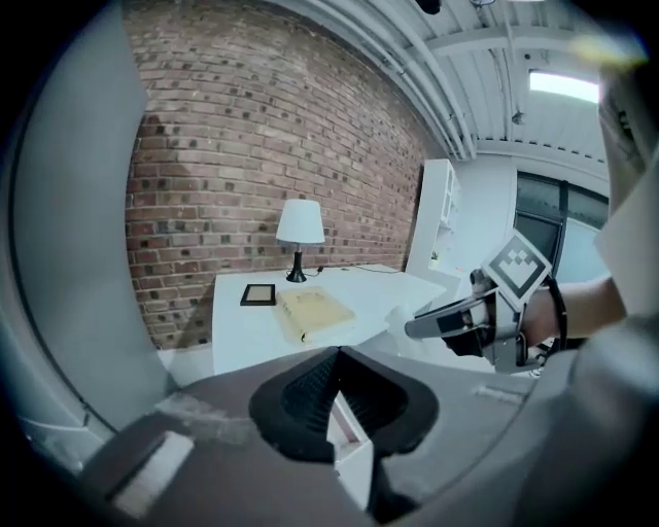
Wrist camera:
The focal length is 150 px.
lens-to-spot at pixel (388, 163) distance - 107.5 centimeters.
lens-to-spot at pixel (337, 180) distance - 86.3 centimeters.
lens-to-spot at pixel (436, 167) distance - 122.5 centimeters.
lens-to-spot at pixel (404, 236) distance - 151.4 centimeters.
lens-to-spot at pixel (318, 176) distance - 78.7 centimeters.
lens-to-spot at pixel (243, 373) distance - 6.3 centimeters.
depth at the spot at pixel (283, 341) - 33.1 centimeters.
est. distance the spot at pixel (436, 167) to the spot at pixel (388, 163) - 62.1 centimeters.
